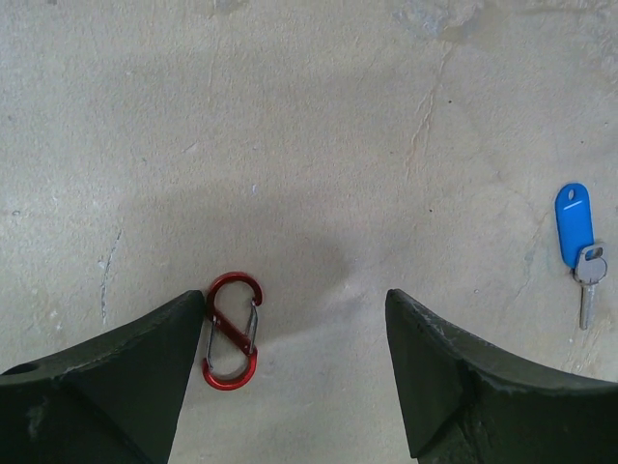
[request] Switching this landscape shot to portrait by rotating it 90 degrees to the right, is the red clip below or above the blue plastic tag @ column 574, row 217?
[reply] Above
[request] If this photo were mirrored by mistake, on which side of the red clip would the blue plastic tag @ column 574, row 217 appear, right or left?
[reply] Left
